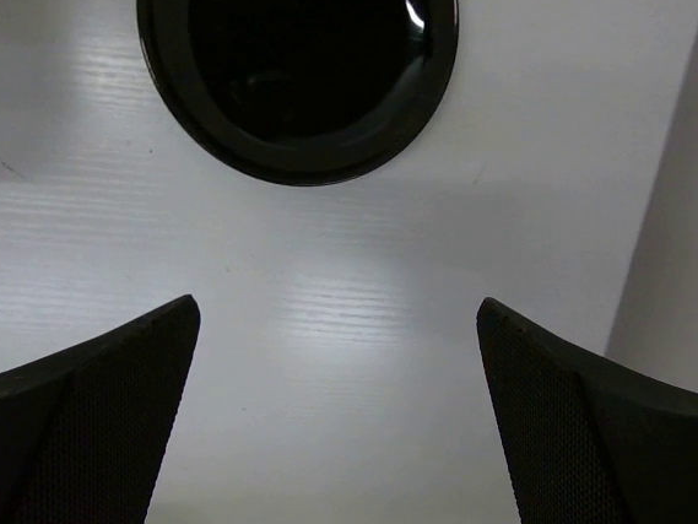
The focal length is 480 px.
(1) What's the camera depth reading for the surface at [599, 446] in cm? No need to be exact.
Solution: 7 centimeters
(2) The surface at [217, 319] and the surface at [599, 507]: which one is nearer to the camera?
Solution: the surface at [599, 507]
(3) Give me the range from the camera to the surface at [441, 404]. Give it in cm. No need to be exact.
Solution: 32 centimeters
